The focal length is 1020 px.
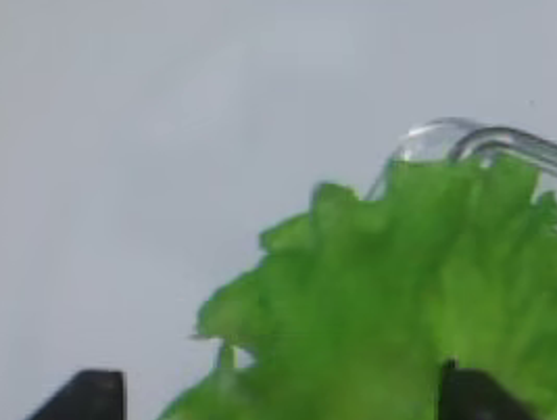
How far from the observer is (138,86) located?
0.297 m

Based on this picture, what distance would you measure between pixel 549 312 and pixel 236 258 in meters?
0.111

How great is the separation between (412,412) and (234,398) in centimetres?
3.4

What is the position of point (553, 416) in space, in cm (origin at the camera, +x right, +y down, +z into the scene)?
(4.6, 3.4, 16.9)

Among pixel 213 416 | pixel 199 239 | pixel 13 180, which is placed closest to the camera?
pixel 213 416

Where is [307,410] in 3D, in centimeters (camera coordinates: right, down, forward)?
(0.4, 2.8, 13.9)

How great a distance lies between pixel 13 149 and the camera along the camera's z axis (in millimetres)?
297

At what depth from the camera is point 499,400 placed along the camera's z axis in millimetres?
107

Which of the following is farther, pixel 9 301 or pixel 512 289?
pixel 9 301

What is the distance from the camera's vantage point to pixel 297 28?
11.58 inches

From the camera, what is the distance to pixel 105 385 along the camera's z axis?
0.363 ft

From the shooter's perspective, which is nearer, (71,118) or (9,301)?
(9,301)

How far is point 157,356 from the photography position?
0.832ft

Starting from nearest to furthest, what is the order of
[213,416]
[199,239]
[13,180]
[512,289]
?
[213,416], [512,289], [199,239], [13,180]

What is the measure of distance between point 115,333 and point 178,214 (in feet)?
0.119

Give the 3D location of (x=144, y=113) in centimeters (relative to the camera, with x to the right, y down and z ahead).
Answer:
(-3.8, -2.7, 29.2)

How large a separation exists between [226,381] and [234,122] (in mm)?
159

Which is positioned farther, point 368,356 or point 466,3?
point 466,3

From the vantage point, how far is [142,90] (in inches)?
11.66

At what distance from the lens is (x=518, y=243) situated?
15.9 centimetres

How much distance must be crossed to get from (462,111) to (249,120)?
5.8 centimetres

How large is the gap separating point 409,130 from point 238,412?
0.491ft

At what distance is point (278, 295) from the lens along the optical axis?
0.136m
